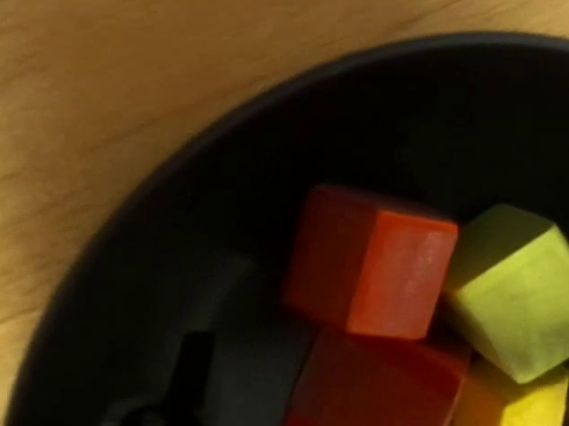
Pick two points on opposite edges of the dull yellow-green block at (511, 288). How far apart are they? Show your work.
Physical span ≈ 4.1 cm
Edge pixels: (470, 222), (559, 364)
Span in the image = √((559 − 470)² + (364 − 222)²) = 168 px
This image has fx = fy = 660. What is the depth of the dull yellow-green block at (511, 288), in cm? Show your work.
Depth = focal length × physical span ÷ span in the image = 660 × 4.1 ÷ 168 = 16.1 cm
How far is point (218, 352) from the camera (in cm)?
17.8
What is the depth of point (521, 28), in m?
0.174
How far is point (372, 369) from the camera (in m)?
0.159
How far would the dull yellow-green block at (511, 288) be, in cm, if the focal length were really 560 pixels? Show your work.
Depth = focal length × physical span ÷ span in the image = 560 × 4.1 ÷ 168 = 13.7 cm
